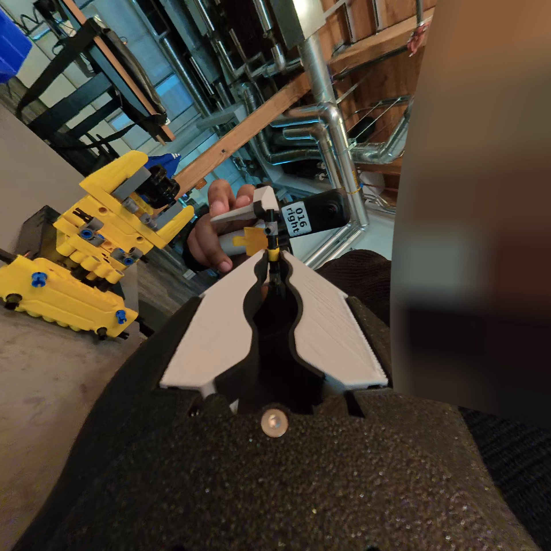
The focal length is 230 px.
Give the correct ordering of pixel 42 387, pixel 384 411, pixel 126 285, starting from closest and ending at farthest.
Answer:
1. pixel 384 411
2. pixel 42 387
3. pixel 126 285

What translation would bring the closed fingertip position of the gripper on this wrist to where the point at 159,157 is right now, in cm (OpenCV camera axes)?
(-87.2, -87.4, 159.2)

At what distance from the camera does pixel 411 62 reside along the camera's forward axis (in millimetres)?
2314

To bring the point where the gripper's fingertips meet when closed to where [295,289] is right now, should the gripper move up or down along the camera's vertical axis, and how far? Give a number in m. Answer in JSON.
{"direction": "down", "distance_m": 0.021}

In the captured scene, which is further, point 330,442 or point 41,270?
point 41,270

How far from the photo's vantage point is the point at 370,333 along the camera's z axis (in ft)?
0.26

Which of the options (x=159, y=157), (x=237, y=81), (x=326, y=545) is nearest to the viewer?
(x=326, y=545)

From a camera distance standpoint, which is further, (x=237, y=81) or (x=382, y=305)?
(x=237, y=81)

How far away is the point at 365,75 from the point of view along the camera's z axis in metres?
2.74

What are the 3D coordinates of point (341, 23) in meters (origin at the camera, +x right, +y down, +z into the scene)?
(0.726, -2.787, 2.561)

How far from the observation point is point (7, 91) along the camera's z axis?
3.21 meters

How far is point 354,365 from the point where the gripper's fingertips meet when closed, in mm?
96

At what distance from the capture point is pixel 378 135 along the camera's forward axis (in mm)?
3102

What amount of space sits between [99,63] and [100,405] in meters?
1.75

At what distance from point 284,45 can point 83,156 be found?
2.30 meters

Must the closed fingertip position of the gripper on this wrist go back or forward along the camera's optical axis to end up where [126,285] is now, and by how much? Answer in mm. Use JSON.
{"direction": "forward", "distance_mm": 118}

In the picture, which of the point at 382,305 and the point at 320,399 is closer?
the point at 320,399

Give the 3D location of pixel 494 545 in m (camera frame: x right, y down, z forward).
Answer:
(0.035, 0.043, 0.037)

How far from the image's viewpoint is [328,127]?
2399 mm

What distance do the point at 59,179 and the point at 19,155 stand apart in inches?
1.97

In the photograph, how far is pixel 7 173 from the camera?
23.4 centimetres

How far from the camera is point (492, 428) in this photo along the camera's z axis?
0.17 metres

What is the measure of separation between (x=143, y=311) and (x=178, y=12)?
561.6 cm

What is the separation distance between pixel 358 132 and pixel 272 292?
337.3 centimetres

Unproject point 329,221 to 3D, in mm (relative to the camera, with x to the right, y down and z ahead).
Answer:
(66, -66, 282)

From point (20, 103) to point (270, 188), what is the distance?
1.60 metres

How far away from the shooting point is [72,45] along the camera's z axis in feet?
3.44
